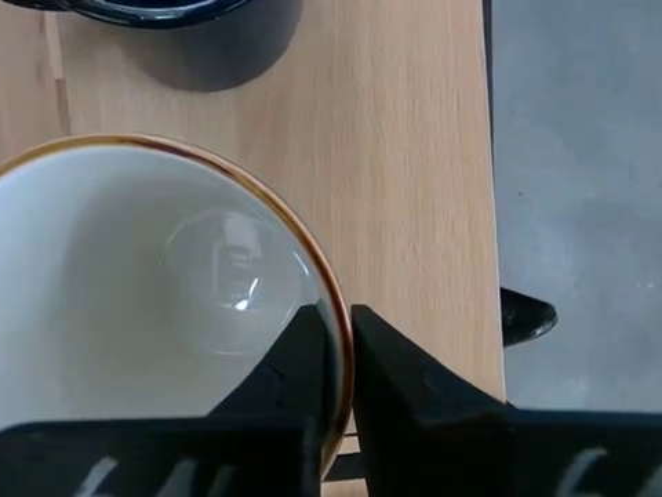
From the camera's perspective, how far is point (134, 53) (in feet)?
0.645

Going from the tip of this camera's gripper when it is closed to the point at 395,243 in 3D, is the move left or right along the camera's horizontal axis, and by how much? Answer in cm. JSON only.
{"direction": "right", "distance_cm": 2.9}

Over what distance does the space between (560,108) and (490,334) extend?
1.146 metres

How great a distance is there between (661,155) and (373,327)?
1.431 m

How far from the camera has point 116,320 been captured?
0.454ft

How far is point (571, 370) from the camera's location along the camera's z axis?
123.2cm

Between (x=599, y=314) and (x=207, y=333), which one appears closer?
(x=207, y=333)

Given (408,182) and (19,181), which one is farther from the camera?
(408,182)

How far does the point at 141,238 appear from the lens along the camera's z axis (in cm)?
13.8

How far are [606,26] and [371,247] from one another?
4.262 feet

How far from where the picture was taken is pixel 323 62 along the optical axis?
21.3cm

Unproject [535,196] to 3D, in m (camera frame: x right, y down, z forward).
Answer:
(0.522, -0.133, 1.187)

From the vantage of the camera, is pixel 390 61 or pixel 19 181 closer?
pixel 19 181

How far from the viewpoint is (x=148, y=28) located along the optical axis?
122 mm

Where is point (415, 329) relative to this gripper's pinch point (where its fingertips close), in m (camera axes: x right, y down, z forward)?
(0.040, 0.021, 0.116)

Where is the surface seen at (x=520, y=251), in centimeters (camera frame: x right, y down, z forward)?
(48.6, 0.9, 119.2)

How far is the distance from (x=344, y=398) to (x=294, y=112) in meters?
0.156

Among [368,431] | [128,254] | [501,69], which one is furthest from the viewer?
[501,69]

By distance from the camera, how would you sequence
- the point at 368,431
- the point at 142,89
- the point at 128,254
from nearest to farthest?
1. the point at 368,431
2. the point at 128,254
3. the point at 142,89

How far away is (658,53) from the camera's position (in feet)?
3.936

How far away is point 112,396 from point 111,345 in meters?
0.016

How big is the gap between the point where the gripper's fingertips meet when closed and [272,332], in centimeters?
5.0

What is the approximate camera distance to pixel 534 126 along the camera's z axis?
117.4 centimetres

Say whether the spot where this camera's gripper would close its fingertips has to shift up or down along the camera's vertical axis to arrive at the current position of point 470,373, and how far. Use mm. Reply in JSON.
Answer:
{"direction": "down", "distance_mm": 44}

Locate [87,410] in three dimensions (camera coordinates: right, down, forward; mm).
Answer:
(-70, 47, 122)

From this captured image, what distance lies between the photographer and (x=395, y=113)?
21.8 centimetres

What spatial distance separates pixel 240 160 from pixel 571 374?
1283 mm
